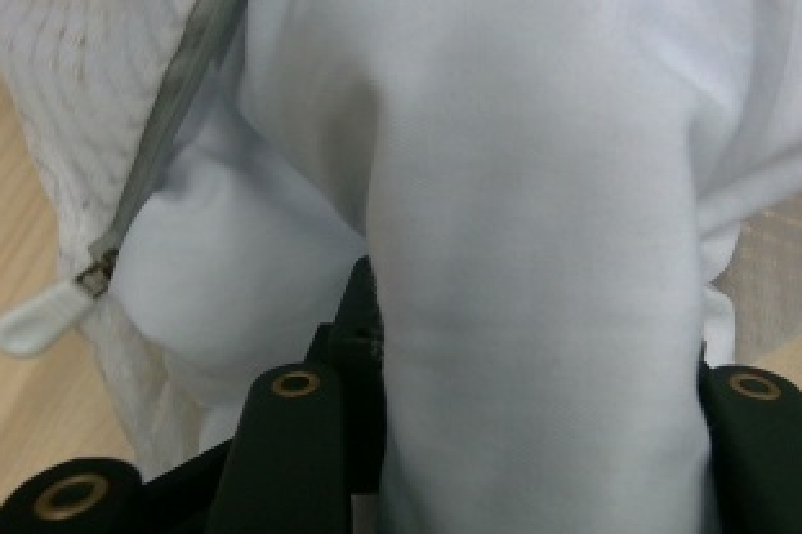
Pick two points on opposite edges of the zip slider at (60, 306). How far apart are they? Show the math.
Actual size ≈ 1.1 cm
Endpoints: (50, 289), (72, 327)
Apparent size = √((72 - 50)² + (327 - 289)²) = 44 px
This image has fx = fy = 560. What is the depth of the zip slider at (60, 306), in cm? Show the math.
Depth = focal length × actual size / apparent size = 560 × 1.1 / 44 = 14.0 cm
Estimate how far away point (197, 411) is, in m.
0.135
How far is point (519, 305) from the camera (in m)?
0.060
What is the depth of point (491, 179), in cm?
6.1
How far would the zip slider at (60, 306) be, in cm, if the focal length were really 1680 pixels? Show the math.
Depth = focal length × actual size / apparent size = 1680 × 1.1 / 44 = 42.0 cm
